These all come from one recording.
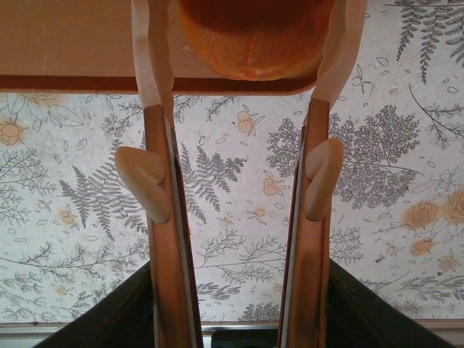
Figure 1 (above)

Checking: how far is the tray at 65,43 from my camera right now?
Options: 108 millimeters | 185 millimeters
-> 185 millimeters
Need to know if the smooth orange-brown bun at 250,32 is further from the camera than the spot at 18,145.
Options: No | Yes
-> No
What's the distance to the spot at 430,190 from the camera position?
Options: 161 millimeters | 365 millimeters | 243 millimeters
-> 243 millimeters
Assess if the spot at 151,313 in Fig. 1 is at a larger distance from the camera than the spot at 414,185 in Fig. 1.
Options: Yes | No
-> No
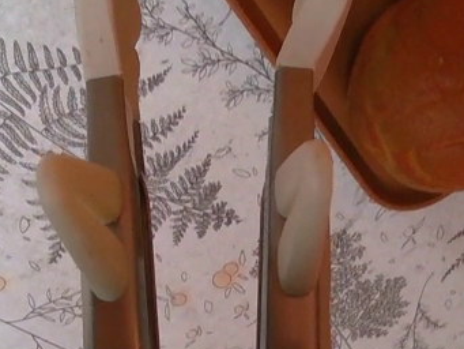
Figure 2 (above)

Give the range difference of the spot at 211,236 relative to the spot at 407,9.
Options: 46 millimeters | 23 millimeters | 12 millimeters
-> 46 millimeters
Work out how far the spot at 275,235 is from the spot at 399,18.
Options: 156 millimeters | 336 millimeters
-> 156 millimeters
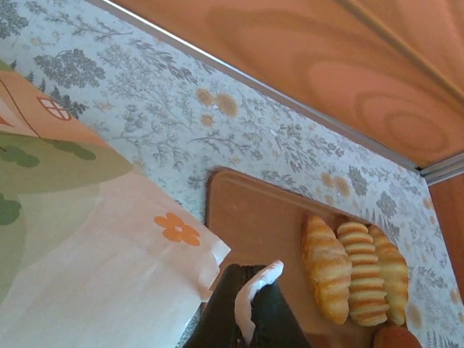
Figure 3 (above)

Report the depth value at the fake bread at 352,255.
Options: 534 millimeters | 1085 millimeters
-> 534 millimeters
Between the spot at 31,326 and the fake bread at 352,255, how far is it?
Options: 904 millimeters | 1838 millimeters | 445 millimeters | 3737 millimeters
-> 445 millimeters
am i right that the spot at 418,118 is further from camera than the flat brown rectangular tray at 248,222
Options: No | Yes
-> Yes
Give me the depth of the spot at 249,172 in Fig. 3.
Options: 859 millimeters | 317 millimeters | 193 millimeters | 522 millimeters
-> 522 millimeters
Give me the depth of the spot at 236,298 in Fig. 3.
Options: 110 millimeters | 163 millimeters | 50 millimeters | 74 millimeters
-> 74 millimeters
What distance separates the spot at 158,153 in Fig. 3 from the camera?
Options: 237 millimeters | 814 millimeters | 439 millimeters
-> 439 millimeters
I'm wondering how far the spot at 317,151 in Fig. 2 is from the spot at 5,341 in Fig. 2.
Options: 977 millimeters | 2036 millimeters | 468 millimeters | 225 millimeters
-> 225 millimeters
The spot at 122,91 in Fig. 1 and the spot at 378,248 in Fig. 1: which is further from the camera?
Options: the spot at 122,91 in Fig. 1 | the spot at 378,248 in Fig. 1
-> the spot at 378,248 in Fig. 1
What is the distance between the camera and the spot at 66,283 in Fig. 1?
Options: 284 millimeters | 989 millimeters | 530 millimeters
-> 284 millimeters
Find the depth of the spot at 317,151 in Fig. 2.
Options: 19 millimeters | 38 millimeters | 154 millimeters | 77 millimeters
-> 77 millimeters
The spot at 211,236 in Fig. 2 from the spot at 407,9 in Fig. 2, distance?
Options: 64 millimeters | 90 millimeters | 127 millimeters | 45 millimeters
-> 127 millimeters
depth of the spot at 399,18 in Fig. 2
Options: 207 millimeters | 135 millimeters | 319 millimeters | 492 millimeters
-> 207 millimeters
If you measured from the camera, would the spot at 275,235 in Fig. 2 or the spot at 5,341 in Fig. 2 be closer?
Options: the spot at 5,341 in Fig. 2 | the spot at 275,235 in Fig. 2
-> the spot at 275,235 in Fig. 2
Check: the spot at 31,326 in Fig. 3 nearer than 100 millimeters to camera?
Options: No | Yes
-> No
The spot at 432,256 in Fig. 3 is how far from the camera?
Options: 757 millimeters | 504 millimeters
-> 757 millimeters
